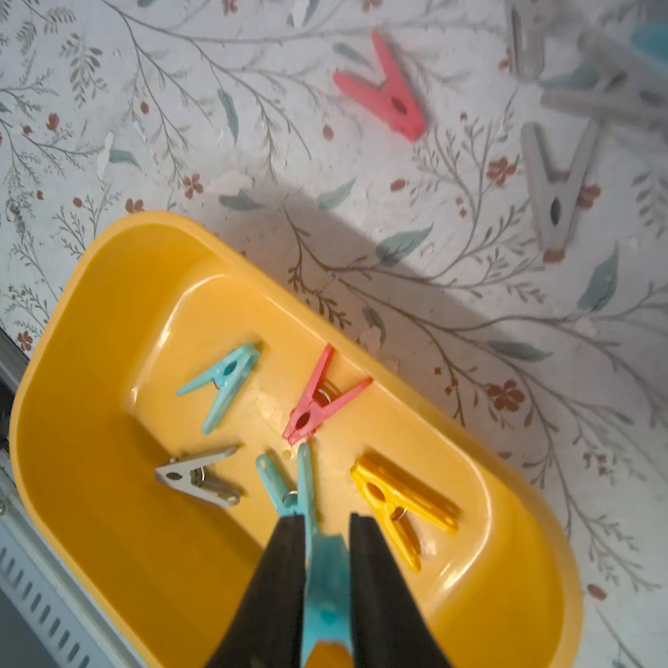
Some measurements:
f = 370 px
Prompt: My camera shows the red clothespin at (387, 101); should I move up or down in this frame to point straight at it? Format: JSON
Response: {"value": "up"}

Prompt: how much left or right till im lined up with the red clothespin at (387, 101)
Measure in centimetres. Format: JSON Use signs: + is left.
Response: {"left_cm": -3.0}

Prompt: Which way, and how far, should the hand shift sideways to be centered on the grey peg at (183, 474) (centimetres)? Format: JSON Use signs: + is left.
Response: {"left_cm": 8.6}

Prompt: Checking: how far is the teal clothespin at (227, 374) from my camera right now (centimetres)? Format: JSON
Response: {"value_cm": 21.7}

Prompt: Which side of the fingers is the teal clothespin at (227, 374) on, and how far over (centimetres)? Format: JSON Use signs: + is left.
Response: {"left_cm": 5.8}

